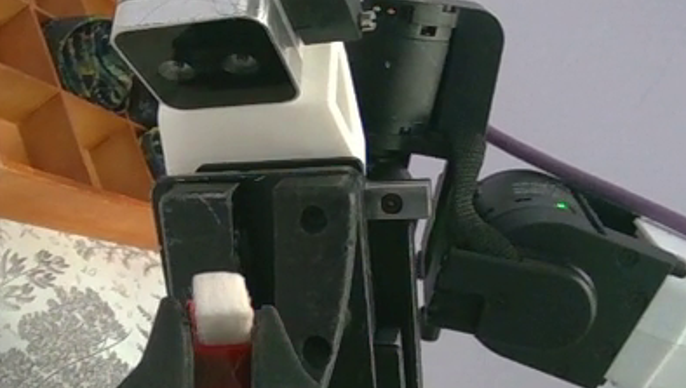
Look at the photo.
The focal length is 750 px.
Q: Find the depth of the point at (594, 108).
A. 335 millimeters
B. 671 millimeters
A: B.
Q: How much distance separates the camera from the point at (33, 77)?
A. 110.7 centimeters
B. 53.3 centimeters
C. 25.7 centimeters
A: B.
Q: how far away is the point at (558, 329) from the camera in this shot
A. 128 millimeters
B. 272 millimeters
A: B.
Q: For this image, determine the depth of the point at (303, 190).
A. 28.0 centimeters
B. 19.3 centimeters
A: B.
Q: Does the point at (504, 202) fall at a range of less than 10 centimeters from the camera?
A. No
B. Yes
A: A.
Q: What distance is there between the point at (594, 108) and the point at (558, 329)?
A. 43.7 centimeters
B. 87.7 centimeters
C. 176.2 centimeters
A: A.
